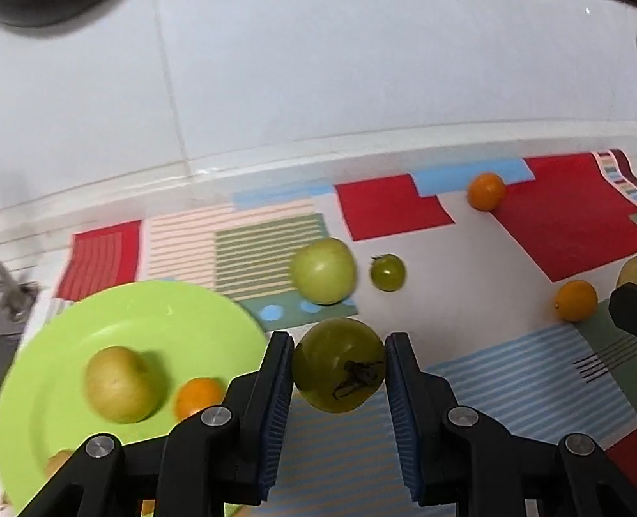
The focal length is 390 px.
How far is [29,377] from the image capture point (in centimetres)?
23.6

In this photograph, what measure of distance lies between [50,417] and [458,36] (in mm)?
512

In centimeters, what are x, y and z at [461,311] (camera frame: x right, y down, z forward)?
(11.0, 4.1, 28.7)

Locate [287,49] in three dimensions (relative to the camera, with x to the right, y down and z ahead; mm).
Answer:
(-32, -199, 337)

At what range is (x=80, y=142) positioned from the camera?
1.133 ft

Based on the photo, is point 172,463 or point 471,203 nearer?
point 172,463

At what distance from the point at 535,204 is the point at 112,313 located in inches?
16.94

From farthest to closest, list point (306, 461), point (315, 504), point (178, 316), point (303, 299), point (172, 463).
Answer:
point (303, 299)
point (178, 316)
point (306, 461)
point (315, 504)
point (172, 463)

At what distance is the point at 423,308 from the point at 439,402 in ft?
0.715

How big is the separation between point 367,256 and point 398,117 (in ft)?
0.558

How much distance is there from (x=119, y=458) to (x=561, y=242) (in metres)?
0.395

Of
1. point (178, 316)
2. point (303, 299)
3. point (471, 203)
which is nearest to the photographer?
point (178, 316)

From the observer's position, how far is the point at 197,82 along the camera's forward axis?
34.0 centimetres

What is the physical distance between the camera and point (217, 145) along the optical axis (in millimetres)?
386

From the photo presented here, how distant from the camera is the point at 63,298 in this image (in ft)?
1.019

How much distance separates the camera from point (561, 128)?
44.1 centimetres

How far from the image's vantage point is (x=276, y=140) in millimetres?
398

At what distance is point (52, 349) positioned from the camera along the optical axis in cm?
25.8

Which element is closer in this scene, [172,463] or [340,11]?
[172,463]

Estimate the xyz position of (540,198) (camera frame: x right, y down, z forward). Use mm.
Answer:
(250, -66, 389)

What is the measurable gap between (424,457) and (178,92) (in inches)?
14.73

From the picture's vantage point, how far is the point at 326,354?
0.107m

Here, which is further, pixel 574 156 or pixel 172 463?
pixel 574 156
